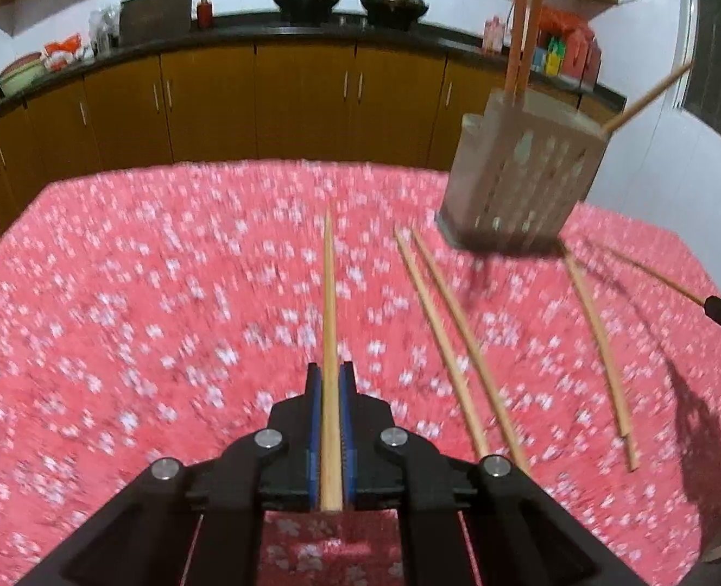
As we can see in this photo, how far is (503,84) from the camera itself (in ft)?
3.872

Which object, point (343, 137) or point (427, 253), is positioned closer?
point (427, 253)

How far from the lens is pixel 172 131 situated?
110.3cm

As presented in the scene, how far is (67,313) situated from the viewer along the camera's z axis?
0.181 meters

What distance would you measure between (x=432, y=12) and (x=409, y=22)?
1.285 feet

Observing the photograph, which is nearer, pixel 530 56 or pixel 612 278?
pixel 530 56

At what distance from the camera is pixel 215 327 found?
0.200m

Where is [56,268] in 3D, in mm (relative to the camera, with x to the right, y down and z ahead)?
(-274, -23, 208)

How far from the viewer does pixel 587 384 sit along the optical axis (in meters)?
0.206

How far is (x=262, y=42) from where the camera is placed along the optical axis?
93.2 cm

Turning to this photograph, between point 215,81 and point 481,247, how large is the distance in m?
1.233

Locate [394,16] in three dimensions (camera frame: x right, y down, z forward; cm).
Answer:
(18.5, -121.6, 109.6)

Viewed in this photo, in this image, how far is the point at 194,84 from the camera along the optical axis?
0.984 meters

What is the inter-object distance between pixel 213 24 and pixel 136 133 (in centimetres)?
72.9

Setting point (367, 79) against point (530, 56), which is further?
point (367, 79)

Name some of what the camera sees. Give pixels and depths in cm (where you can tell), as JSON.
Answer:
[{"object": "wooden chopstick", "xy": [329, 306]}, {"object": "table", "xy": [114, 317], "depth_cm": 18.9}, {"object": "beige perforated utensil holder", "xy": [522, 176], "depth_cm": 23.9}]

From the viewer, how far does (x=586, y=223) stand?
15.53 inches

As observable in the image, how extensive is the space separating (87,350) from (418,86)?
1.401m
